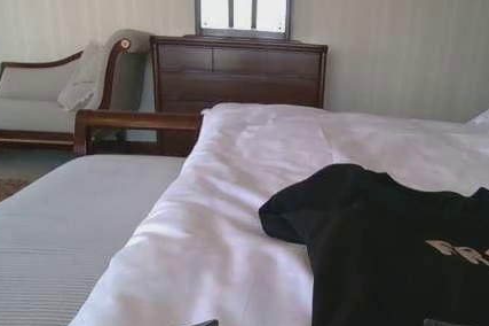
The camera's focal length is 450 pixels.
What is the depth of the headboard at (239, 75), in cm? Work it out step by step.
Real span ≈ 112.8 cm
Endpoints: (155, 74), (324, 78)
Span in the image = √((324 − 155)² + (78 − 74)²) = 169 px
Depth = focal length × real span ÷ span in the image = 450 × 112.8 ÷ 169 = 300.4 cm
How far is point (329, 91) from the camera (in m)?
3.562
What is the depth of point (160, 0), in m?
3.249
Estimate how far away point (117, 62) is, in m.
2.715
